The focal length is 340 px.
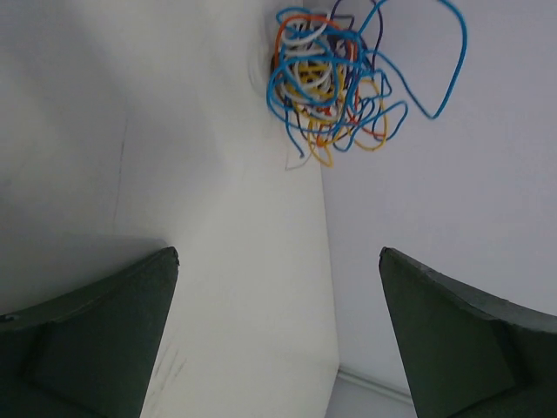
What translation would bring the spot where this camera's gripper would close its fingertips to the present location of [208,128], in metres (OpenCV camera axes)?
(-0.034, -0.059, 0.019)

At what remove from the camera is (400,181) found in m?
0.33

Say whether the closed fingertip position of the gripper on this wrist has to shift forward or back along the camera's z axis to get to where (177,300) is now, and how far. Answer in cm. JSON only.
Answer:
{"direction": "forward", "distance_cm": 2.1}

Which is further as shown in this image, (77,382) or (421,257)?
(421,257)

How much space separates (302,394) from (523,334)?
1.663 ft

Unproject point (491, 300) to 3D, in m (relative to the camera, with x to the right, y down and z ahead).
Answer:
(0.054, 0.022, 0.087)

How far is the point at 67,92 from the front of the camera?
0.330 ft

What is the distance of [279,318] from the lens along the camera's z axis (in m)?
0.33

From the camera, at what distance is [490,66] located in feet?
0.71

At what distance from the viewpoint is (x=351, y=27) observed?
232mm

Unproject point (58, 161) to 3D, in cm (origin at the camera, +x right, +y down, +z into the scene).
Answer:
(-6.7, -1.6, 10.2)

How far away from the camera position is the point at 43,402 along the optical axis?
0.07 meters

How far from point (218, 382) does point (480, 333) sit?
19.8 cm

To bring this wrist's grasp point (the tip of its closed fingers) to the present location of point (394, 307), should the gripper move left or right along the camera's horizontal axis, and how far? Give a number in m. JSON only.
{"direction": "right", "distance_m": 0.045}

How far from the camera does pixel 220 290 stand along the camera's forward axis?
210 millimetres

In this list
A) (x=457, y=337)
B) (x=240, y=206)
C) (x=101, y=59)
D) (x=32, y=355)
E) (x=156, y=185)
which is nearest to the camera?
(x=32, y=355)

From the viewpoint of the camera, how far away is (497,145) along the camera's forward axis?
0.26 metres

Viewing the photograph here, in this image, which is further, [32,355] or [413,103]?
[413,103]

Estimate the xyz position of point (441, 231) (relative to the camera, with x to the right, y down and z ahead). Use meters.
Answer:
(0.169, 0.018, 0.358)

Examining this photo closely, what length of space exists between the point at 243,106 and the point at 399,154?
164 mm

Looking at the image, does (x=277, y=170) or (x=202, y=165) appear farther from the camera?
(x=277, y=170)

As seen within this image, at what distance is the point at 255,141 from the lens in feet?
0.71

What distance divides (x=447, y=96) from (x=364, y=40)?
72 millimetres

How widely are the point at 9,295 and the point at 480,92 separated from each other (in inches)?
10.86

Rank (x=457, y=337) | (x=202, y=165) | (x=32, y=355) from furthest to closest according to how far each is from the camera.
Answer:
(x=202, y=165), (x=457, y=337), (x=32, y=355)

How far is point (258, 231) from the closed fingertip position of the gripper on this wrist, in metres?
0.10

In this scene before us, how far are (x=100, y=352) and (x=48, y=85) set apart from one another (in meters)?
0.07
